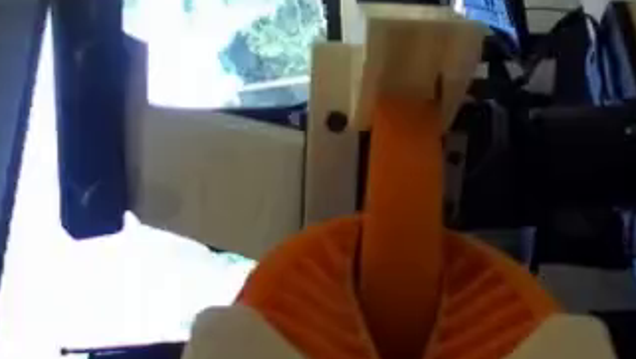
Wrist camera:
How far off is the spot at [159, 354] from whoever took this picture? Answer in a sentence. The spot at [159, 354] appears at a camera distance of 1.88 m.
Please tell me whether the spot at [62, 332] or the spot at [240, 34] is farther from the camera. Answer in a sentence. In this photo, of the spot at [62, 332] and the spot at [240, 34], the more distant one is the spot at [240, 34].
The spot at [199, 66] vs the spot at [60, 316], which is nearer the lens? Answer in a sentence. Looking at the spot at [199, 66] and the spot at [60, 316], what sits nearer the lens is the spot at [60, 316].
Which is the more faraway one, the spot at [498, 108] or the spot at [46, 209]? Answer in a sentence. Of the spot at [498, 108] and the spot at [46, 209], the one farther from the camera is the spot at [46, 209].
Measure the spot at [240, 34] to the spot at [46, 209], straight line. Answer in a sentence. The segment joining the spot at [240, 34] and the spot at [46, 209] has a length of 0.96 m.
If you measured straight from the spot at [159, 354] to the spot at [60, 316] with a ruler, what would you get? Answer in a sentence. Measured in 3D, the distance from the spot at [159, 354] to the spot at [60, 316] is 0.58 m.
